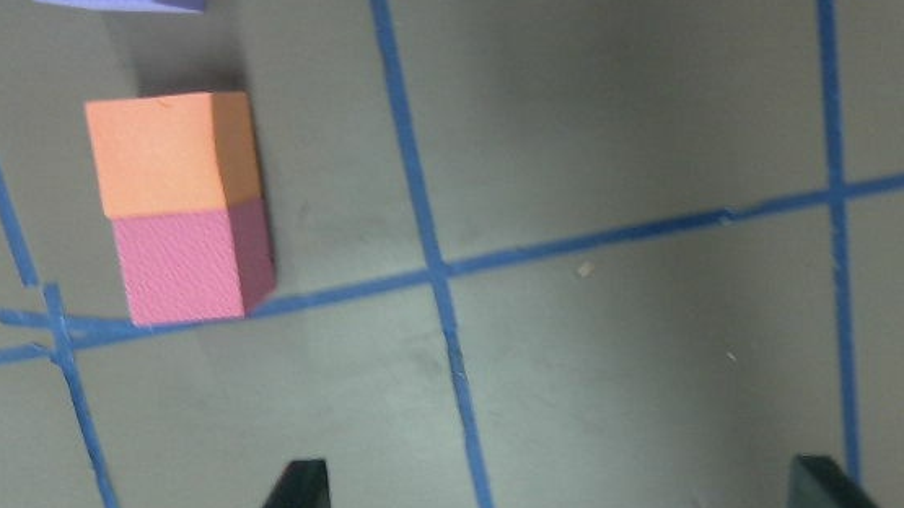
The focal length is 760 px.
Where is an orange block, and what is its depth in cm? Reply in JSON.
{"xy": [176, 153], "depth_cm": 37.9}
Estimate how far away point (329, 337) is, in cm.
46.4
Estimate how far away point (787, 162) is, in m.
0.444
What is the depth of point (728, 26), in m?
0.426
